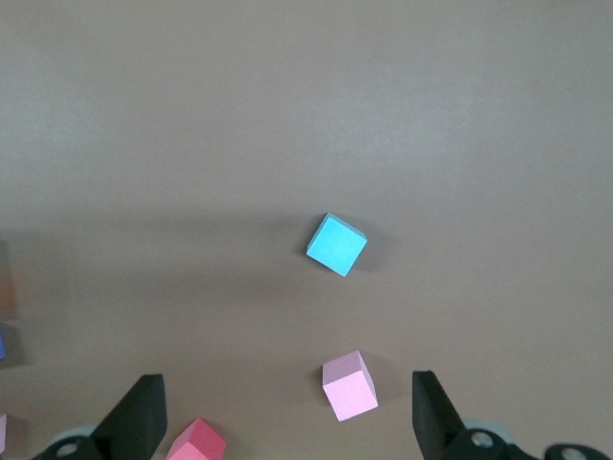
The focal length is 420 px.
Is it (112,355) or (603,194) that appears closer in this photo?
(603,194)

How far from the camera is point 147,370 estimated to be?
2.145ft

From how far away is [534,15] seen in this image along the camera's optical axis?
55.7 cm

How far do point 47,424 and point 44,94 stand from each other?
507 millimetres

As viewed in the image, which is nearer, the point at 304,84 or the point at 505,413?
the point at 304,84

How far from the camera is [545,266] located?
60.8 cm

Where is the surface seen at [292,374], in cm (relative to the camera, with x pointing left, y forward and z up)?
(2.1, 64.7, -22.2)

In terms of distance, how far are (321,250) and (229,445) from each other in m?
0.362

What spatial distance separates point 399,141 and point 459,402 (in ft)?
1.345

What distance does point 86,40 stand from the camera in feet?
1.915

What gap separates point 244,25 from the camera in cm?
57.3

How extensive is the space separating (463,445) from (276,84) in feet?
1.805

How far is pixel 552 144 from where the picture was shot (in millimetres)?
581

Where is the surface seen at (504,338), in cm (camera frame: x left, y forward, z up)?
(-30.0, 62.7, -16.4)

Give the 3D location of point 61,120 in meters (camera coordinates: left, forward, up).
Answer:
(0.349, 0.601, 0.156)

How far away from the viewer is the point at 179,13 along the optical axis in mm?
574

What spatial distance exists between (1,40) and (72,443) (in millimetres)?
681

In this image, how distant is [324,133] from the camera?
59.1cm

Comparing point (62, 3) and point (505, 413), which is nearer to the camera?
point (62, 3)

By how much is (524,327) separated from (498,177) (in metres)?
0.231

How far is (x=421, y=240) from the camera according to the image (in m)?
0.609
